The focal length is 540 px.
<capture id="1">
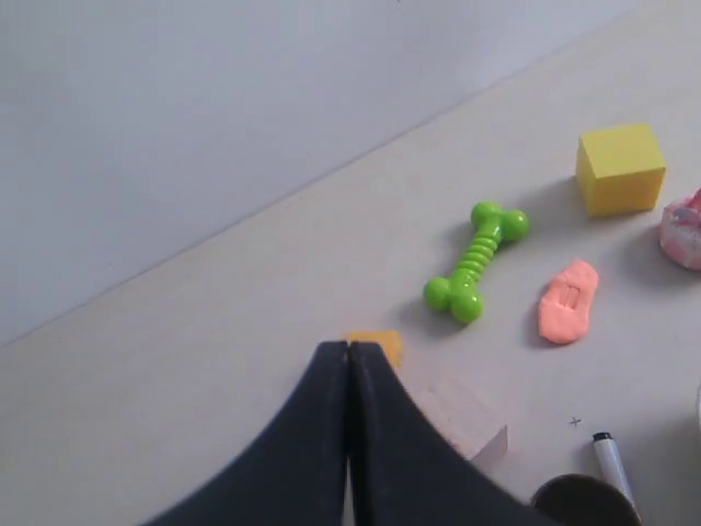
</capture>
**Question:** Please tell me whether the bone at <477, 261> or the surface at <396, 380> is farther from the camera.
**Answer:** The bone at <477, 261>

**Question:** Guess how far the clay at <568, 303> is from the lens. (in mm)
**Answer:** 484 mm

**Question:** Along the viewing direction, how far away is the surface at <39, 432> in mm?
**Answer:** 559 mm

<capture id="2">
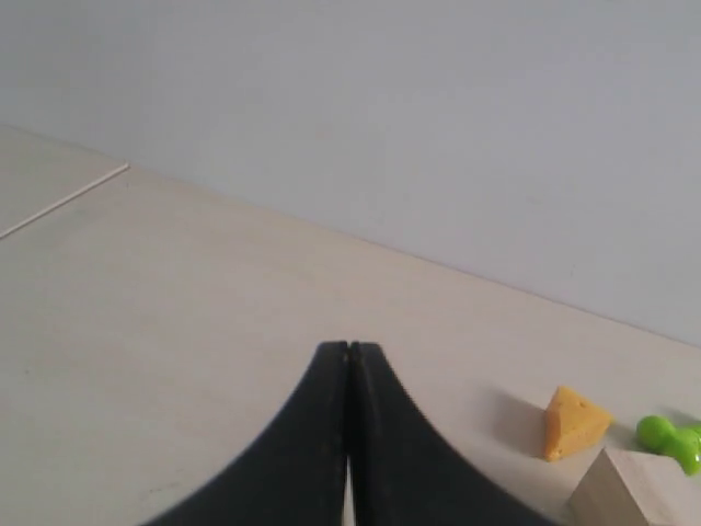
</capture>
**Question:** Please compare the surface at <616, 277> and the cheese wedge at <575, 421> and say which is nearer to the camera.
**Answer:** The cheese wedge at <575, 421>

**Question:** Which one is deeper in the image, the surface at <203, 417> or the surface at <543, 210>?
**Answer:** The surface at <543, 210>

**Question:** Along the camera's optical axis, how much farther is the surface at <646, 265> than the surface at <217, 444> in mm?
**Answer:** 309 mm

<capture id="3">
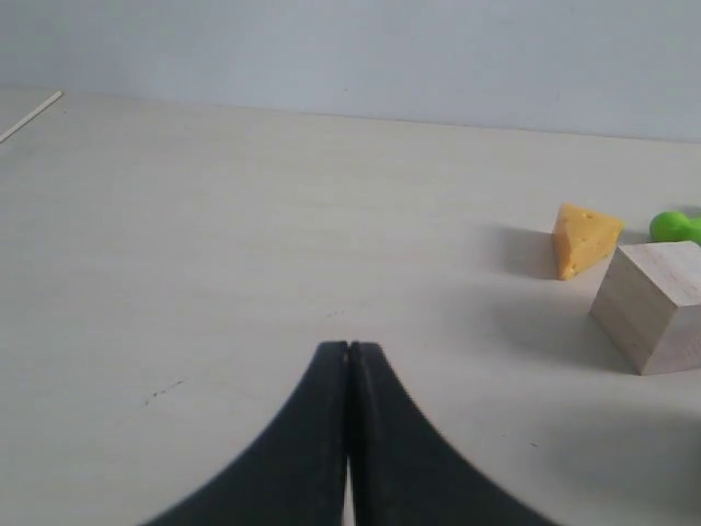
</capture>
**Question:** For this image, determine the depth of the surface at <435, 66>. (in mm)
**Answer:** 635 mm

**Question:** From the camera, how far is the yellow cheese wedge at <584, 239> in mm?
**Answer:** 414 mm

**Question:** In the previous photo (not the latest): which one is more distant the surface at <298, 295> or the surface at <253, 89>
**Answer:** The surface at <253, 89>

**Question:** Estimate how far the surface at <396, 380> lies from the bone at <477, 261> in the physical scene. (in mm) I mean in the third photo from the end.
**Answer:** 433 mm

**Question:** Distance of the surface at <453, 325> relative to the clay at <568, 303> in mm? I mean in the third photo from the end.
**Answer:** 103 mm

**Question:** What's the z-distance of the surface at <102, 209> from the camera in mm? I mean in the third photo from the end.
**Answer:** 569 mm

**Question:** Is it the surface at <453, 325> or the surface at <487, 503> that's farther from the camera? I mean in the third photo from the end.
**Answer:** The surface at <453, 325>

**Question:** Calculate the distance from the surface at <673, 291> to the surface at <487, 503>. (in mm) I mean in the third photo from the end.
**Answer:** 493 mm

